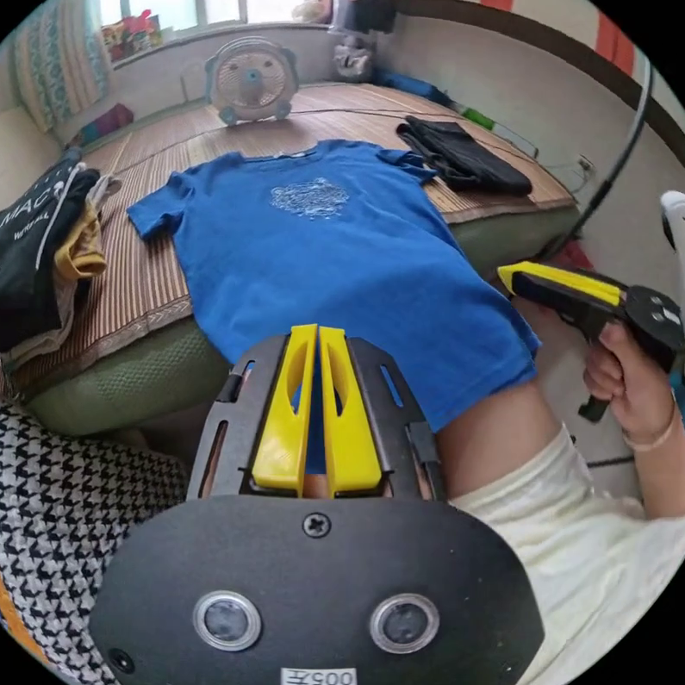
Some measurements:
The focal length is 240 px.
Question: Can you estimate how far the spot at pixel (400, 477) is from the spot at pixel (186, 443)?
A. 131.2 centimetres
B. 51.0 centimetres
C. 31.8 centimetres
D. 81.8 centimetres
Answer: D.

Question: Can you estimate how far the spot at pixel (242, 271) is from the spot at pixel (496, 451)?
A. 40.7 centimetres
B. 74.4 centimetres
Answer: A.

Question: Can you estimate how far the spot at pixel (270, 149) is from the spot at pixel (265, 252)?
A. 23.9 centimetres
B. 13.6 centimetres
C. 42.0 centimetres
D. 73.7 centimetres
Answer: C.

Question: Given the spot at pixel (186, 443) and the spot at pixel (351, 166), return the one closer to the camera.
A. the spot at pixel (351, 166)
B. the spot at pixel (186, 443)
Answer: A.

